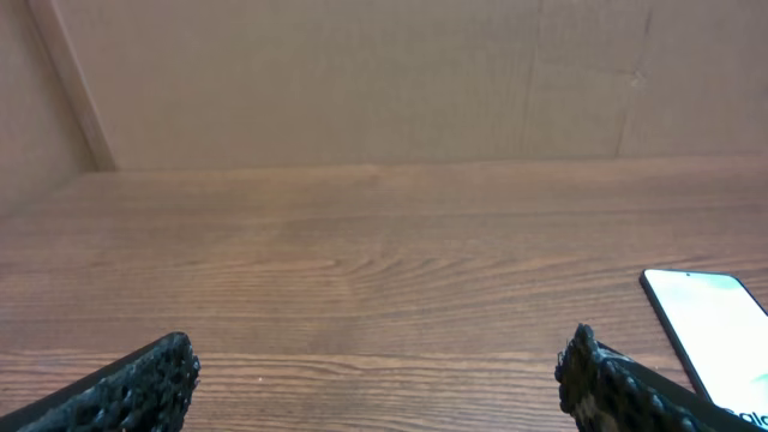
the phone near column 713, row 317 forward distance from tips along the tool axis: 167 mm
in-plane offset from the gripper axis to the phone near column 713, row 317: right by 258 mm / down by 132 mm
